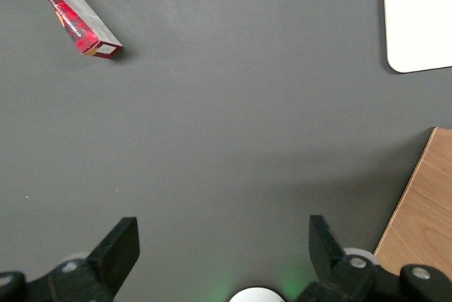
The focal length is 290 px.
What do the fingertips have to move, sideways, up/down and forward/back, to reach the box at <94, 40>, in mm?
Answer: left: 236 / up: 139 / forward: 355
